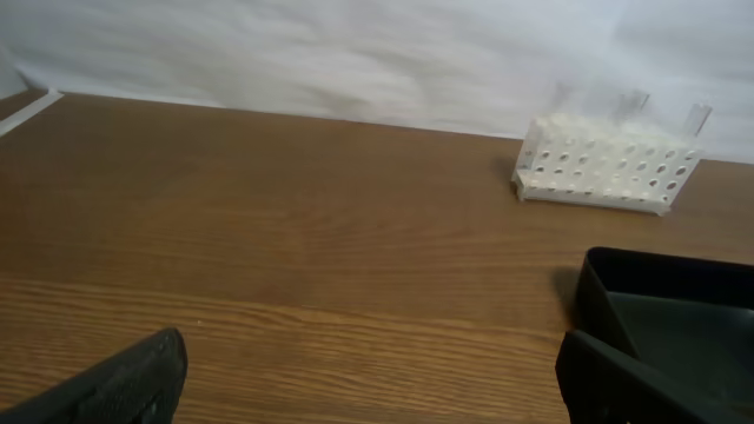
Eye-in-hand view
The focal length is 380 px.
How far apart are the jaw tips and the black tray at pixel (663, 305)?
[A] 34.5 cm
[B] 19.9 cm
[C] 59.6 cm
[D] 11.5 cm
[A]
How far in front of the end effector tip, along its axis, is the white perforated rack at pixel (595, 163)?
[A] 21.2 cm
[B] 34.2 cm
[C] 88.7 cm
[D] 55.1 cm
[B]
Tell me the sideways offset of the white perforated rack relative to the end effector.
[A] right: 24.3 cm
[B] left: 24.3 cm
[A]
